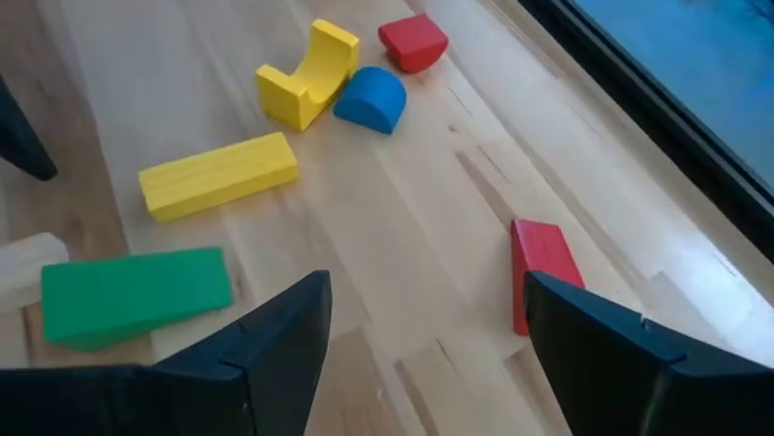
Prompt: In OpenGL-style texture coordinates with v = 0 at the bottom of the image, which has the greater v, the green block at 111,298 or the red block at 415,41? Format: JSON
Response: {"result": "the red block"}

Prompt: Suppose you list the objects from nearest to farthest relative to the camera. Is the blue arch block at 371,101 listed later than the green block at 111,298? Format: JSON
Response: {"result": "yes"}

Prompt: If the picture were mirrored top-to-bottom, would the green block at 111,298 then sit nearer the bottom edge than the red block at 415,41? Format: JSON
Response: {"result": "no"}

Prompt: Starting above the red block at 415,41, does the gripper need to move left in the image to reach the green block at 111,298? Format: JSON
Response: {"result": "yes"}

